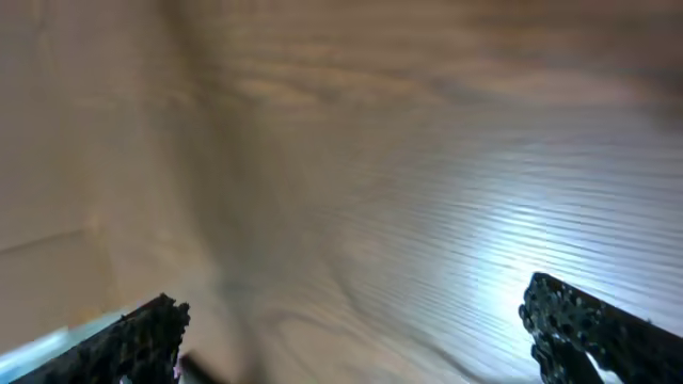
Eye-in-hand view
Measured from the camera, point (534,83) is fifteen centimetres away.
Measured from the camera, point (63,312) is seventy-four centimetres away.
Measured from the camera, point (82,139) is sixty-one centimetres away.
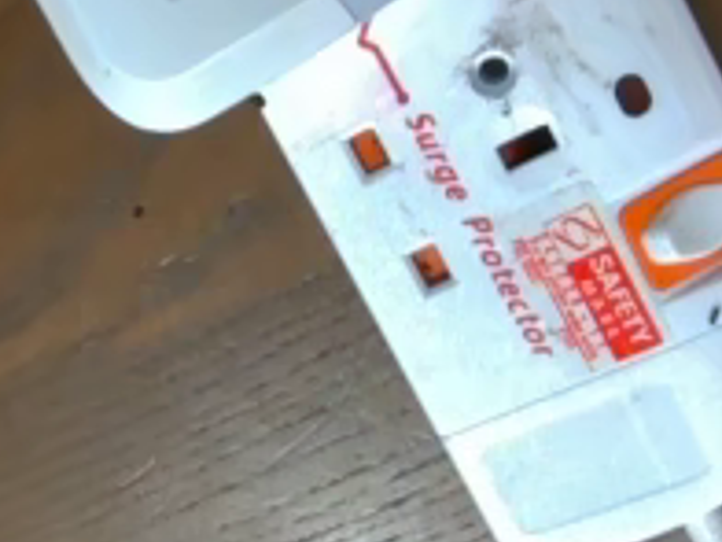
Measured from the camera, point (580,510) is twenty-two centimetres away.
Measured from the camera, point (93,271) is twenty-five centimetres away.
Measured from the camera, point (569,521) is twenty-three centimetres away.
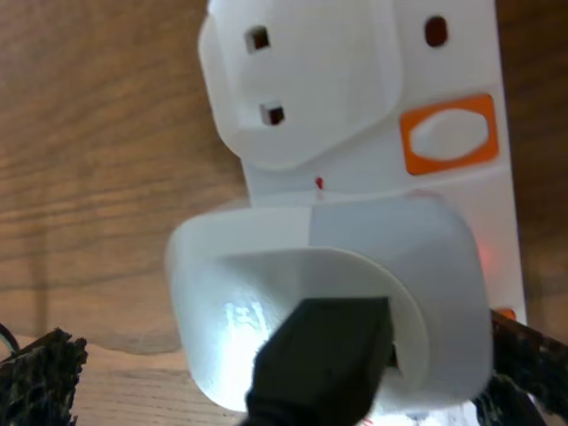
Measured from the camera, point (543,70) is eleven centimetres away.
Measured from the camera, point (391,369) is seven centimetres away.
Measured from the camera, point (2,273) is nineteen centimetres away.
